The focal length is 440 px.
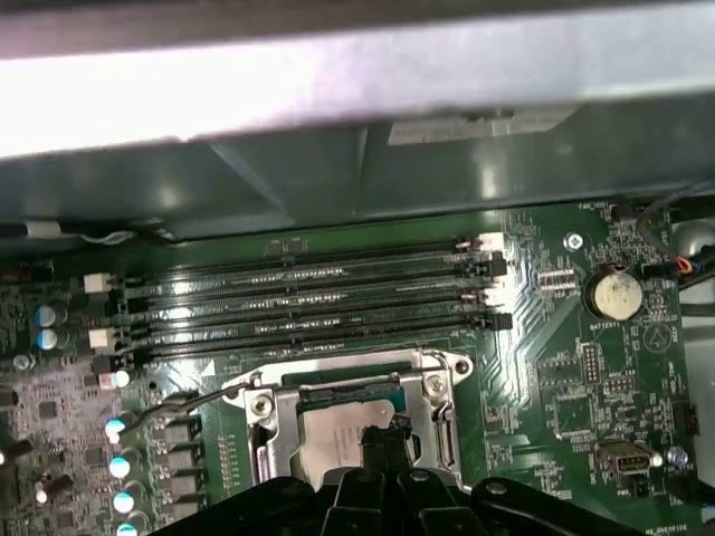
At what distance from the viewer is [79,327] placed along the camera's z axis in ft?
0.59

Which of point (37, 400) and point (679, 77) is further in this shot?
point (37, 400)

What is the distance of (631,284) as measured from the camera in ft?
0.59

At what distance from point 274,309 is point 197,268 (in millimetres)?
36

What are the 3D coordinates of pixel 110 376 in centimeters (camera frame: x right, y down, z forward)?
(-9.9, 4.1, 17.7)

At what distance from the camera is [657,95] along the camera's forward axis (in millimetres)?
68

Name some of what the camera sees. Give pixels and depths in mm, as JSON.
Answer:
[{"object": "cpu", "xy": [333, 430], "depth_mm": 174}]

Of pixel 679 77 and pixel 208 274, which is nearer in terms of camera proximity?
pixel 679 77

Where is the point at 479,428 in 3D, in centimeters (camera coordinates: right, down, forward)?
(5.2, 6.5, 18.4)

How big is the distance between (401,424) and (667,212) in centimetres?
14.4

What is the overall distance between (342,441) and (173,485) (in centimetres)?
6.9

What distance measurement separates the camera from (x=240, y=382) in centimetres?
18.0

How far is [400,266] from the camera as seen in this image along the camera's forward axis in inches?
7.13

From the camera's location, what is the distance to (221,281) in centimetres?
18.0

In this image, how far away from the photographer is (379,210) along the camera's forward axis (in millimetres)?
168

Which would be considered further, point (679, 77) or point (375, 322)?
point (375, 322)

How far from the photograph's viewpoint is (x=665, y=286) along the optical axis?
18.7 centimetres

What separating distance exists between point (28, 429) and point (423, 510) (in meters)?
0.17
